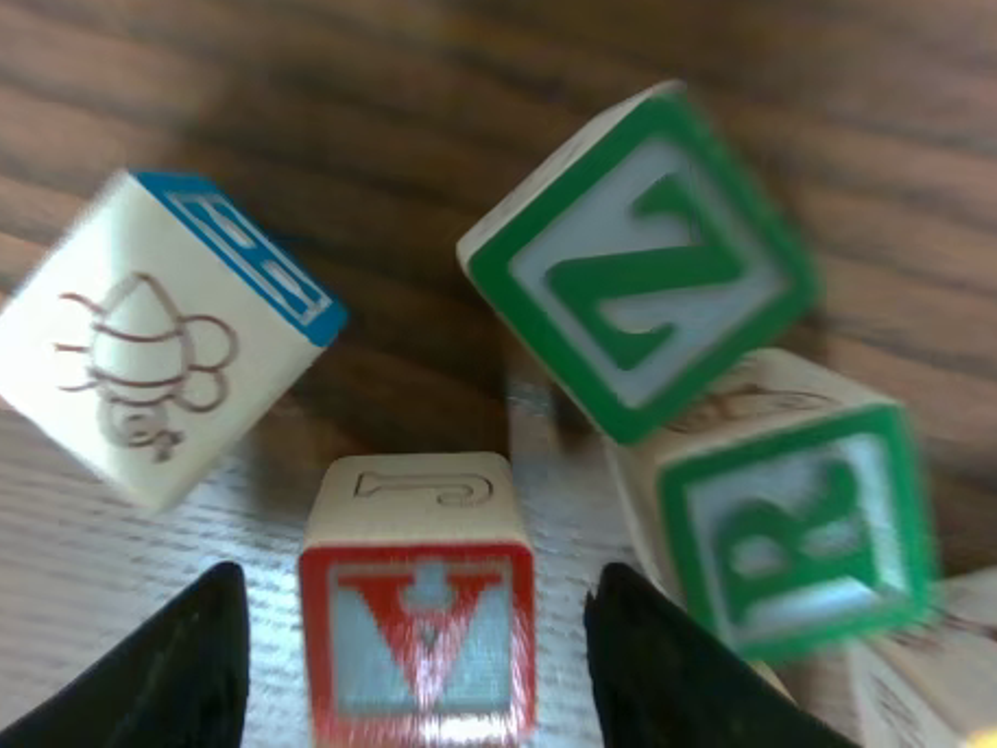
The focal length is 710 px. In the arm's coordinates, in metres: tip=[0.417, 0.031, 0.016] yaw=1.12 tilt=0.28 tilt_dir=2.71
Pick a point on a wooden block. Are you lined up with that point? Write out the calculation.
Wooden block: pixel (415, 555)
Spot straight below the gripper: (406, 606)
Error right in the image ≈ 0.001 m
Error up in the image ≈ 0.012 m
Image right, in the arm's axes = (cos(yaw), sin(yaw)) = (cos(1.12), sin(1.12)) = (0.436, 0.900)
Image up, in the arm's axes = (-sin(yaw), cos(yaw)) = (-0.900, 0.436)
Move = error right × image right + error up × image up = 0.001 × (0.436, 0.900) + 0.012 × (-0.900, 0.436) = (-0.010, 0.006) m
Goal = tip + move = (0.417, 0.031) + (-0.010, 0.006) = (0.407, 0.037) m
Length of the move = √((-0.010)² + 0.006²) = 0.012 m
Lined up (within 0.02 m)? 0.012 < 0.02, so yes
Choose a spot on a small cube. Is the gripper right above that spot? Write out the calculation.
Small cube: pixel (982, 681)
Spot straight below the gripper: (406, 606)
Error right in the image ≈ 0.080 m
Error up in the image ≈ -0.011 m
Image right, in the arm's axes = (cos(yaw), sin(yaw)) = (cos(1.12), sin(1.12)) = (0.436, 0.900)
Image up, in the arm's axes = (-sin(yaw), cos(yaw)) = (-0.900, 0.436)
Move = error right × image right + error up × image up = 0.080 × (0.436, 0.900) + (-0.011) × (-0.900, 0.436) = (0.045, 0.067) m
Goal = tip + move = (0.417, 0.031) + (0.045, 0.067) = (0.462, 0.098) m
Length of the move = √(0.045² + 0.067²) = 0.081 m
Lined up (within 0.02 m)? 0.081 ≥ 0.02, so no
